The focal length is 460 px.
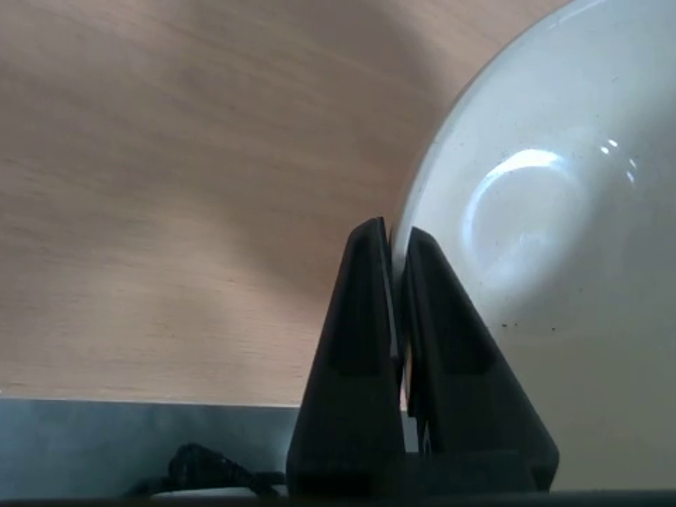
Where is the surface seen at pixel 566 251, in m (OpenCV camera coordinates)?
(0.088, -0.001, 0.172)

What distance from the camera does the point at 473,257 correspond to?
0.545ft

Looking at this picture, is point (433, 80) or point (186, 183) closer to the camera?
point (186, 183)

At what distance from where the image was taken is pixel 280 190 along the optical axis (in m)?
0.171

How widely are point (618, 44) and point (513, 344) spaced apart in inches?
4.13

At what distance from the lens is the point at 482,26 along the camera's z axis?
25.9 cm

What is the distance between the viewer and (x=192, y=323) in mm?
145

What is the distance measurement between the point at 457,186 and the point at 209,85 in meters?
0.093

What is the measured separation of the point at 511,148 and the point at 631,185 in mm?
50

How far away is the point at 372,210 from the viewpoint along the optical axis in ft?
0.628

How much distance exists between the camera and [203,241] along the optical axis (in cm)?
15.2

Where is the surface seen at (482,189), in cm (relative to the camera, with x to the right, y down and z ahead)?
(5.2, -2.3, 16.1)

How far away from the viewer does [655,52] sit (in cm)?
13.2

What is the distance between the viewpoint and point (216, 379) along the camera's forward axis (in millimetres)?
146

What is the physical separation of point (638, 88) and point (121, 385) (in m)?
0.182

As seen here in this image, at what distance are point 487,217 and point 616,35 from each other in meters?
0.067

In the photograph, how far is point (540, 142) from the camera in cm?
15.7

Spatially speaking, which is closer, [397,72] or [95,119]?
[95,119]

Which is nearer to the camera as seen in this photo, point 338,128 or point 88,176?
point 88,176

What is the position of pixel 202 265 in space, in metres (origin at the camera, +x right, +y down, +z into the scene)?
(-0.044, 0.004, 0.150)
